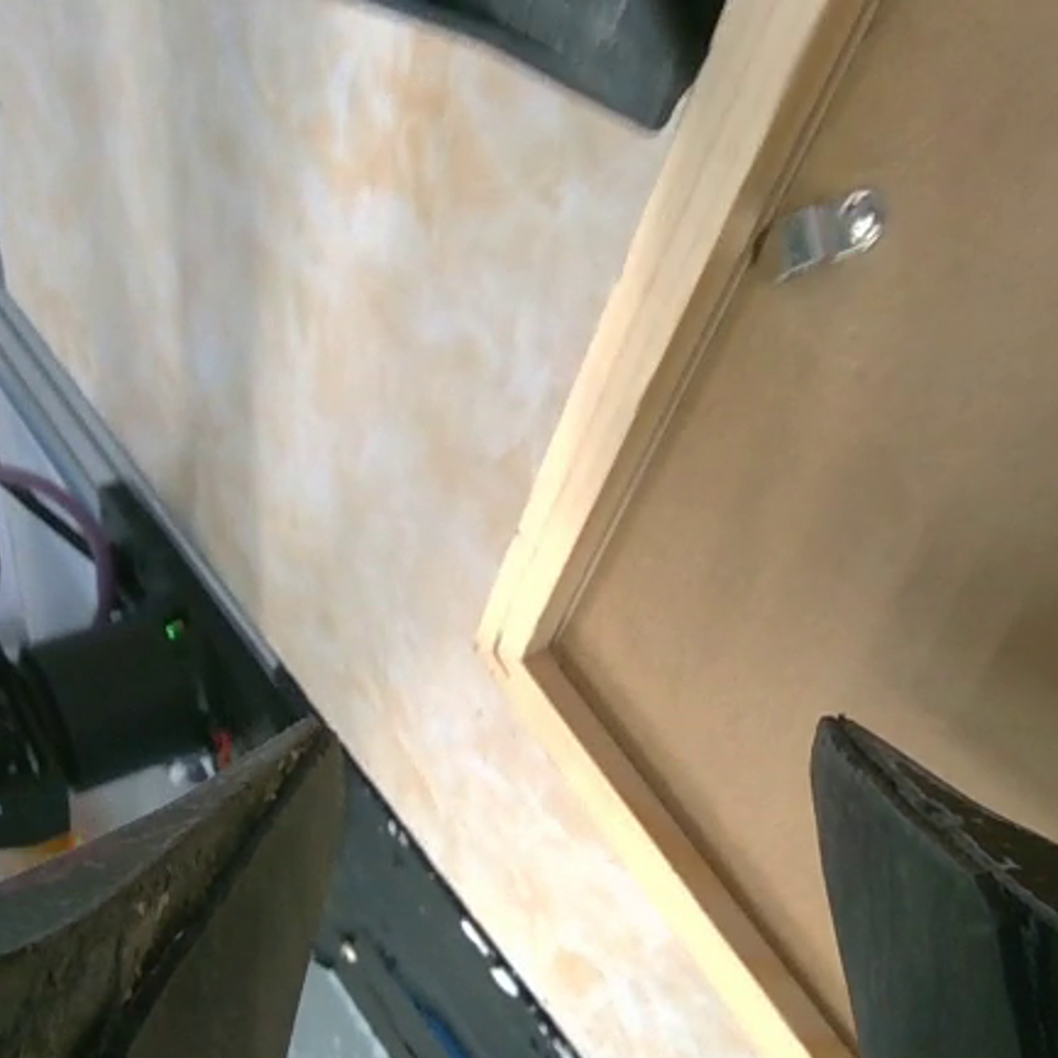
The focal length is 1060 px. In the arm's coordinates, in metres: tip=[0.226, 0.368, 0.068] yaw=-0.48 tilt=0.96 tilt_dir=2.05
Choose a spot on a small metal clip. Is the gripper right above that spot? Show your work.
Small metal clip: at (822, 233)
Where the gripper would land: (786, 650)
Error right in the picture ≈ 0.002 m
Error up in the picture ≈ 0.067 m
Picture right, in the arm's axes = (cos(yaw), sin(yaw)) = (cos(-0.48), sin(-0.48)) = (0.887, -0.462)
Picture up, in the arm's axes = (-sin(yaw), cos(yaw)) = (0.462, 0.887)
Move = error right * picture right + error up * picture up = 0.002 * (0.887, -0.462) + 0.067 * (0.462, 0.887) = (0.033, 0.059) m
Target = tip + move = (0.226, 0.368) + (0.033, 0.059) = (0.259, 0.427) m
Length of the move = sqrt(0.033^2 + 0.059^2) = 0.068 m
Lined up (within 0.02 m)? 0.068 >= 0.02, so no
